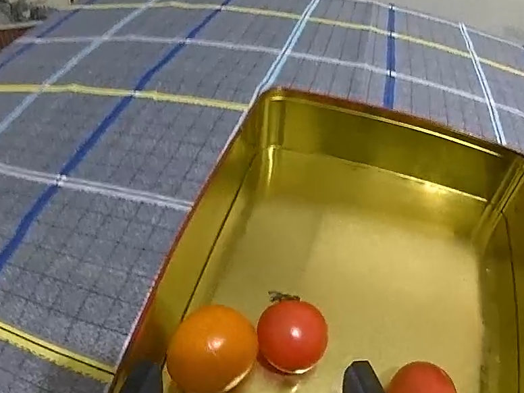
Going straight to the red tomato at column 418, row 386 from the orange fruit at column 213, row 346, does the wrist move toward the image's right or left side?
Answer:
right
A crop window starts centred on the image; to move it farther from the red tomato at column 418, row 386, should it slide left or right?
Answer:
left
